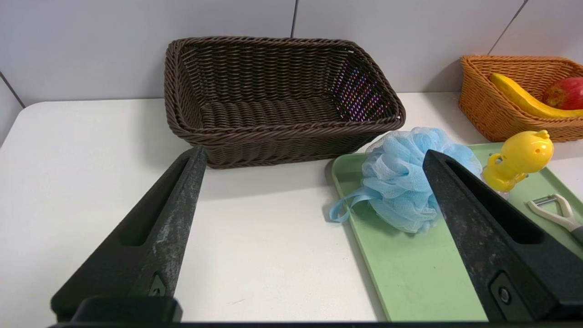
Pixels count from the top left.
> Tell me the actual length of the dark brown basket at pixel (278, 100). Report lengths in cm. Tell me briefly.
29.2 cm, roughly.
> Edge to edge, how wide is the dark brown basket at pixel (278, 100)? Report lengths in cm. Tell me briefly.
Looks like 18.8 cm.
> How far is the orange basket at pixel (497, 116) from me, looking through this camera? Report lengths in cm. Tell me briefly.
49.3 cm, roughly.
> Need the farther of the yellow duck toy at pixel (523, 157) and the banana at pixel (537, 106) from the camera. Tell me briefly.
I think the banana.
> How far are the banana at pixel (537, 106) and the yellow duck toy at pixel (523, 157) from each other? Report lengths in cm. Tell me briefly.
Somewhere around 28.5 cm.
